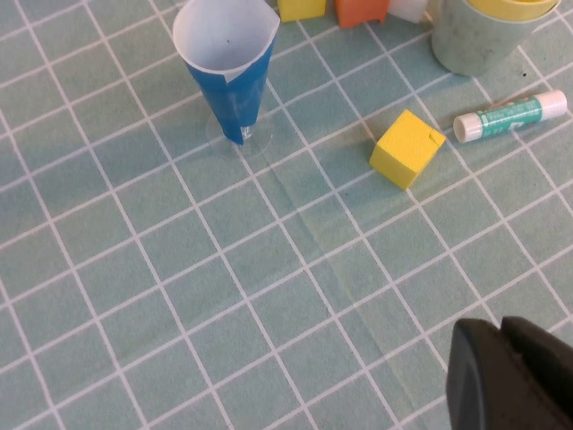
The estimated depth of the point at (x=306, y=174) from the camera is 40.8 centimetres.
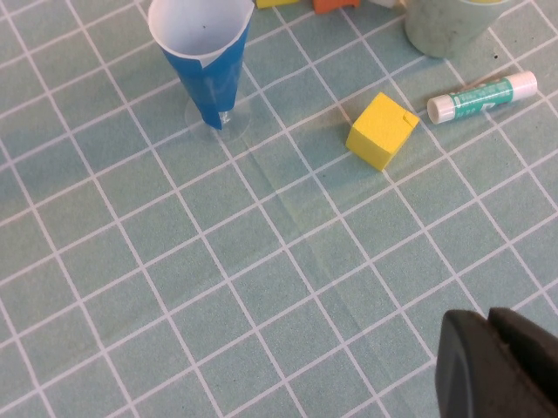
The estimated depth of the point at (x=39, y=161) from the camera is 40.8 centimetres.
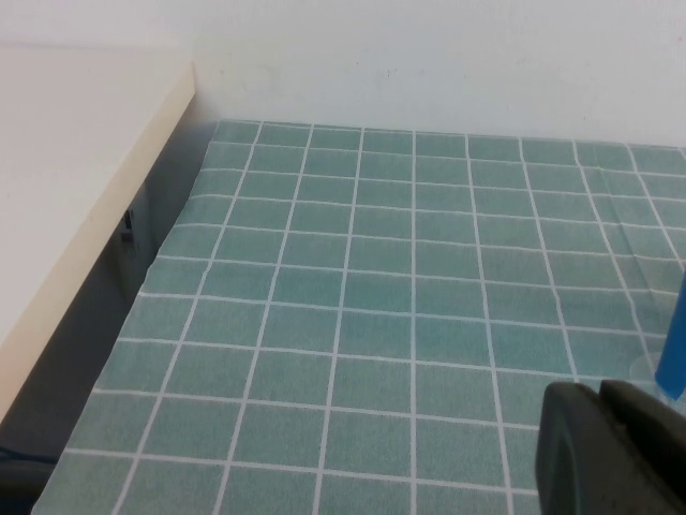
The estimated depth of the point at (x=311, y=46) from the camera is 59.0 centimetres.
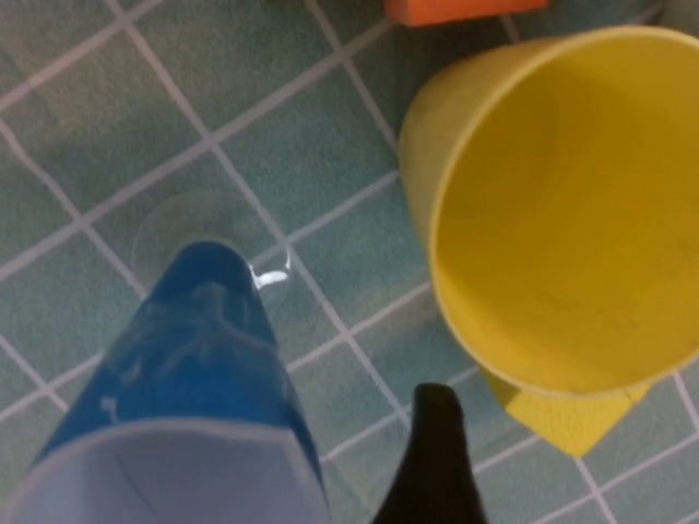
The estimated depth of the point at (x=64, y=54) from the camera is 19.6 centimetres.
